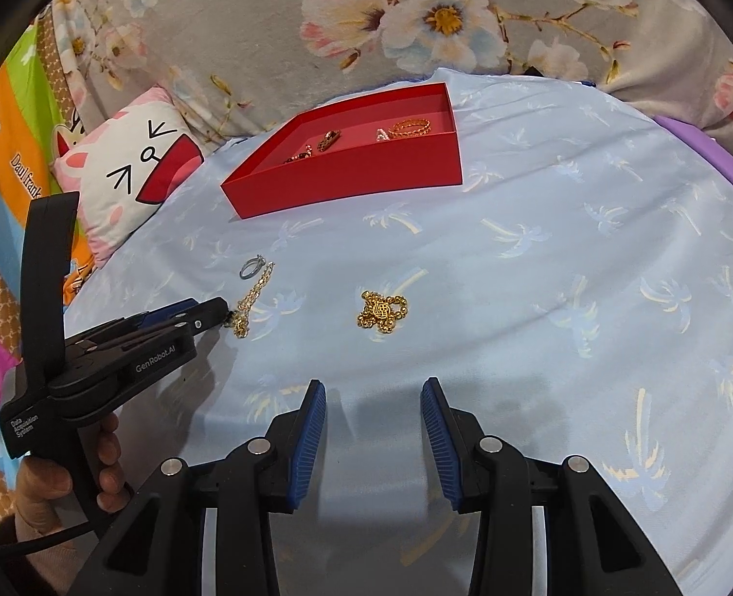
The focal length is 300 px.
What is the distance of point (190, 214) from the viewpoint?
1.331 feet

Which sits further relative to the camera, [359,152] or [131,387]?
[359,152]

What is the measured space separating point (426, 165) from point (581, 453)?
9.00 inches

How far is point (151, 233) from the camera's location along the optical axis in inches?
16.93

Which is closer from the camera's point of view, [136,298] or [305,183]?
[305,183]

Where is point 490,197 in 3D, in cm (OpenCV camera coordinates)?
(9.8, -8.1, 21.6)

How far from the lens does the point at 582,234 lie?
0.540 ft

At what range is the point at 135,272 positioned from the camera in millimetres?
339

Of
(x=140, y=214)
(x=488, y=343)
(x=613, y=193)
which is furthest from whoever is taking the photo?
(x=140, y=214)

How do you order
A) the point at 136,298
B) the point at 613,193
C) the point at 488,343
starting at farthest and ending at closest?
1. the point at 136,298
2. the point at 613,193
3. the point at 488,343

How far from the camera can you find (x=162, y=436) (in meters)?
0.150

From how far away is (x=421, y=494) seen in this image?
0.329 feet

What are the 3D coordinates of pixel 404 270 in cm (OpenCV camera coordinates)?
(2.4, -1.7, 18.8)

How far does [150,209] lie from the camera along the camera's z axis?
0.508 meters

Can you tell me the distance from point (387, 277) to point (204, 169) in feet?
1.784

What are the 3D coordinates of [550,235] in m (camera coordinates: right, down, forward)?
(0.123, -0.044, 0.173)

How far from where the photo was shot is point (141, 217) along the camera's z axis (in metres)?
0.500

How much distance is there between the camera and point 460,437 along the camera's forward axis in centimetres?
8.1

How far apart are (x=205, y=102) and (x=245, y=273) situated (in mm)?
607

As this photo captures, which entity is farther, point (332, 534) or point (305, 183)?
point (305, 183)

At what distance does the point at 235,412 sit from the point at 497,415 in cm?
13.5

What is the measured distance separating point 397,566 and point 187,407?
6.08 inches

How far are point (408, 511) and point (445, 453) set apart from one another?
0.042 m
